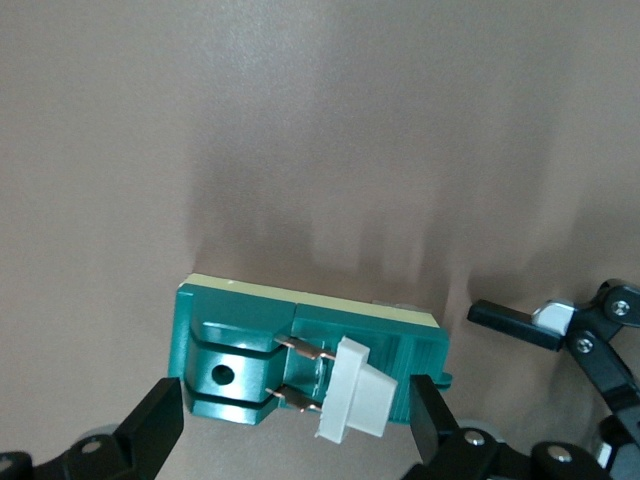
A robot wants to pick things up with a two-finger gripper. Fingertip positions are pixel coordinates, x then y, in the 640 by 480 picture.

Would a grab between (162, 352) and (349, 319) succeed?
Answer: No

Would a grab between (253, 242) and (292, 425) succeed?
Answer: Yes

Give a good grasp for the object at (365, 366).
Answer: [[302, 418], [327, 285]]

